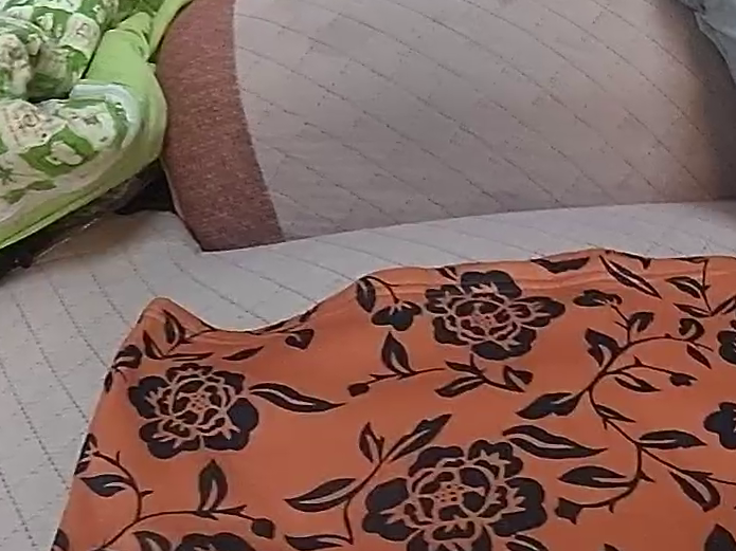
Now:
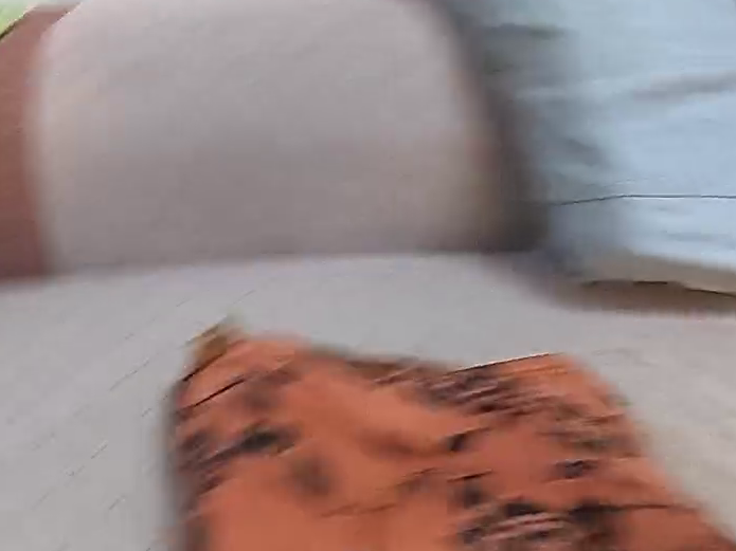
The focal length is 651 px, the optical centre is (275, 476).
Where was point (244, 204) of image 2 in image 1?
[468, 159]
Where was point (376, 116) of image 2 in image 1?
[588, 64]
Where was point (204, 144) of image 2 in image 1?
[420, 99]
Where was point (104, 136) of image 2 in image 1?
[315, 97]
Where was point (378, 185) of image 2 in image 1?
[599, 135]
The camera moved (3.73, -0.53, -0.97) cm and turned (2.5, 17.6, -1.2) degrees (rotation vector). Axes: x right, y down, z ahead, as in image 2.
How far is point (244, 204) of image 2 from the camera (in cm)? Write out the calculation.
Match in image 1: (468, 159)
Lens distortion: too large to triangulate
Depth by eye ≈ 50.6 cm
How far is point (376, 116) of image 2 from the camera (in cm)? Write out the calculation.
Match in image 1: (588, 64)
Lens distortion: too large to triangulate
Depth by eye ≈ 47.2 cm
